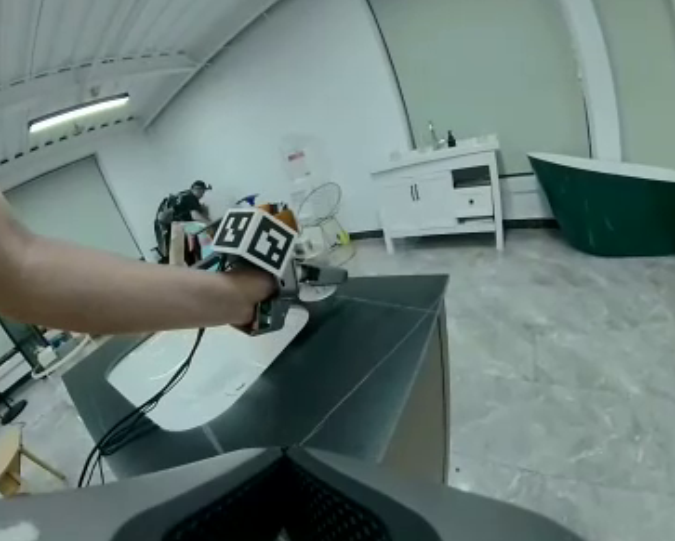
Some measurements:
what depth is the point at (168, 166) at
421.9 centimeters
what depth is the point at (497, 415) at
94.0 centimeters
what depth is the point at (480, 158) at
195.9 centimeters
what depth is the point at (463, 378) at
115.2 centimeters
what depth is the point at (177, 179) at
425.4 centimeters
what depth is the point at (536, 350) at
116.6 centimeters
